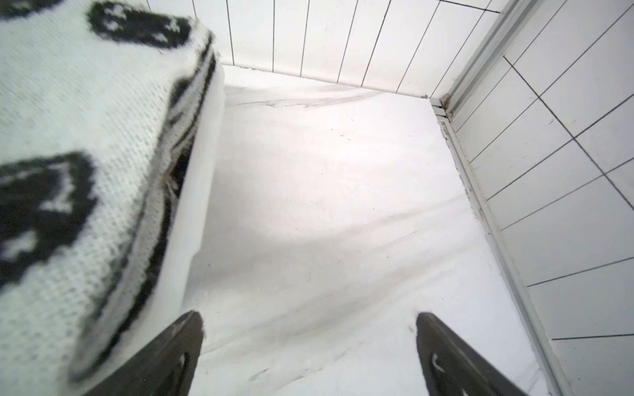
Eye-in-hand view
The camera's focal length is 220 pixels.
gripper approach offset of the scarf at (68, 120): 0.050 metres
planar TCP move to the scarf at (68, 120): Left 0.121 metres, up 0.071 metres
